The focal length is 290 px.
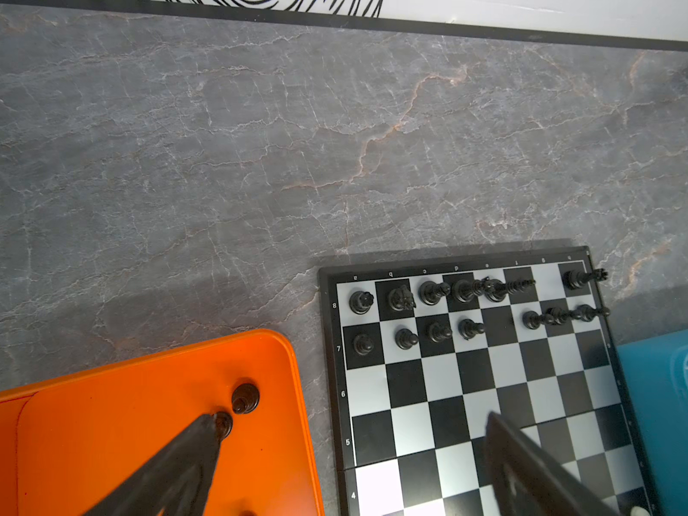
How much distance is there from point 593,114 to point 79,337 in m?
0.574

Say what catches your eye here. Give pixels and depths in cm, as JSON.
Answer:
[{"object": "blue tray", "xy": [657, 402], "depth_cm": 24.2}, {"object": "worktop", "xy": [255, 133], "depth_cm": 27.6}, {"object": "orange tray", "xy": [121, 425], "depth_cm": 20.5}]

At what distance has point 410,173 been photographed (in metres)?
0.294

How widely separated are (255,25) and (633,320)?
19.45 inches

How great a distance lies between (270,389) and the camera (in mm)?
224

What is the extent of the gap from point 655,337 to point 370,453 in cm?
32.8

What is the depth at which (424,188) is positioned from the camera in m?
0.293

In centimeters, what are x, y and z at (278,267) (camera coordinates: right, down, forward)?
(-5.6, 0.8, 25.1)

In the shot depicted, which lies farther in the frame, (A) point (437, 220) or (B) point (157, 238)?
(A) point (437, 220)

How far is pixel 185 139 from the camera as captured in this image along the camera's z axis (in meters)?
0.264

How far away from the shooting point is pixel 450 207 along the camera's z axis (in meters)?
0.293

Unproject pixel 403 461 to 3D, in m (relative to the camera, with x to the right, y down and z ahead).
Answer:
(0.046, 0.145, 0.217)

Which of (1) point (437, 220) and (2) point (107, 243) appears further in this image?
(1) point (437, 220)

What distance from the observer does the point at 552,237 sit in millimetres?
306

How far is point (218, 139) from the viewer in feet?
0.882

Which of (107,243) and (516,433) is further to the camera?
(107,243)

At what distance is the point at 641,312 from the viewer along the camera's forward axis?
0.304 m

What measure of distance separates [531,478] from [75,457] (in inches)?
10.64
